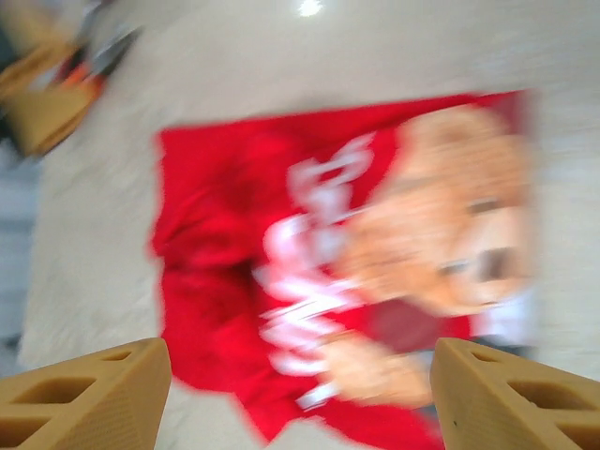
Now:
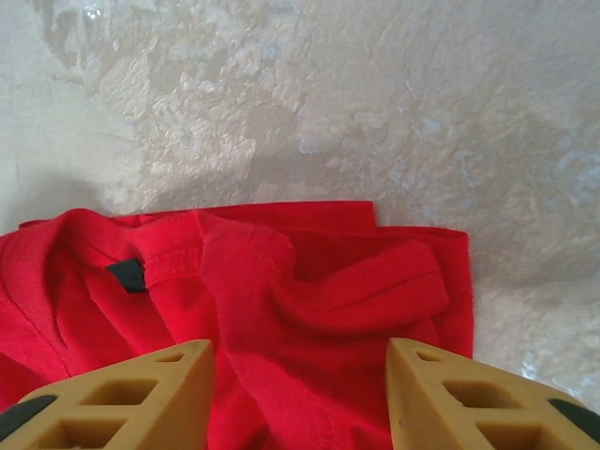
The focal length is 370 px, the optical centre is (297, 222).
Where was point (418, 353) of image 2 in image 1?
on the gripper
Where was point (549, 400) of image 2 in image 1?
on the gripper
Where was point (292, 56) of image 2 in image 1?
out of view
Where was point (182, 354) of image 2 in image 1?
on the gripper
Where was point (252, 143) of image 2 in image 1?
out of view
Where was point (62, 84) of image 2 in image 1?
out of view
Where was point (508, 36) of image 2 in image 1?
out of view
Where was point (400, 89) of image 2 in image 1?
out of view
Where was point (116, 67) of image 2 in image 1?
out of view
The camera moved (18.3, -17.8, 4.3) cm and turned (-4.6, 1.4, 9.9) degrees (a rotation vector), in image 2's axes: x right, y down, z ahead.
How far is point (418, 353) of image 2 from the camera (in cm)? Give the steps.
Match in image 1: it moves with the camera, so can't triangulate
Depth by eye ≈ 8.2 cm
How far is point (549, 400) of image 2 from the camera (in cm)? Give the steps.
Match in image 1: it moves with the camera, so can't triangulate
Depth by eye ≈ 6.2 cm
